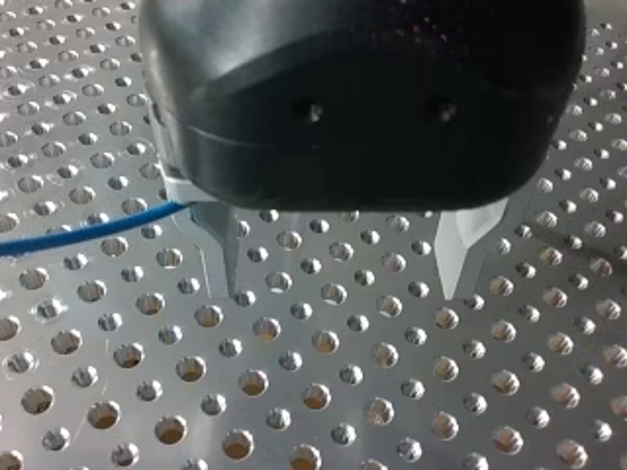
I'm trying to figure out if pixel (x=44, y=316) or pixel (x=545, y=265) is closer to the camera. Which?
Pixel (x=44, y=316).
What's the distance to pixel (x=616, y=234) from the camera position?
Roughly 0.249 metres.
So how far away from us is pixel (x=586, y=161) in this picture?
Roughly 0.276 metres.
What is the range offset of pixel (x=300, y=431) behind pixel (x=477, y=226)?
Roughly 0.029 metres.
